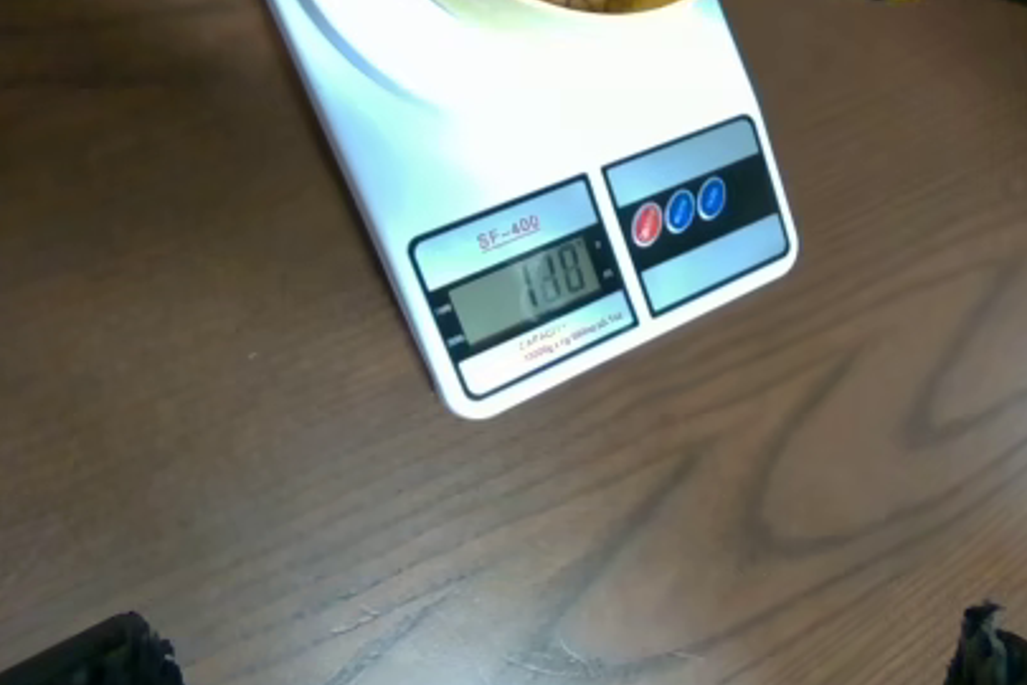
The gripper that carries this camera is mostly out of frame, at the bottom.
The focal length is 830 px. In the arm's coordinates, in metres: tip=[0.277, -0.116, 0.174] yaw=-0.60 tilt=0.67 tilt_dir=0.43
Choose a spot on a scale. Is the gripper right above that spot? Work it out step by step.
Scale: pixel (556, 163)
Spot straight below the gripper: (348, 540)
Gap right in the image ≈ 0.060 m
Gap up in the image ≈ 0.125 m
Image right, in the arm's axes = (cos(yaw), sin(yaw)) = (cos(-0.60), sin(-0.60)) = (0.825, -0.565)
Image up, in the arm's axes = (-sin(yaw), cos(yaw)) = (0.565, 0.825)
Move = gap right * image right + gap up * image up = 0.060 * (0.825, -0.565) + 0.125 * (0.565, 0.825) = (0.120, 0.069) m
New position = tip + move = (0.277, -0.116) + (0.120, 0.069) = (0.397, -0.047) m
Distance to move = sqrt(0.120^2 + 0.069^2) = 0.138 m
Lined up (within 0.02 m)? 0.138 >= 0.02, so no
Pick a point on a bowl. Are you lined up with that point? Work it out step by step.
Bowl: pixel (490, 13)
Spot straight below the gripper: (348, 540)
Gap right in the image ≈ 0.023 m
Gap up in the image ≈ 0.147 m
Image right, in the arm's axes = (cos(yaw), sin(yaw)) = (cos(-0.60), sin(-0.60)) = (0.825, -0.565)
Image up, in the arm's axes = (-sin(yaw), cos(yaw)) = (0.565, 0.825)
Move = gap right * image right + gap up * image up = 0.023 * (0.825, -0.565) + 0.147 * (0.565, 0.825) = (0.102, 0.108) m
New position = tip + move = (0.277, -0.116) + (0.102, 0.108) = (0.379, -0.008) m
Distance to move = sqrt(0.102^2 + 0.108^2) = 0.149 m
Lined up (within 0.02 m)? 0.149 >= 0.02, so no
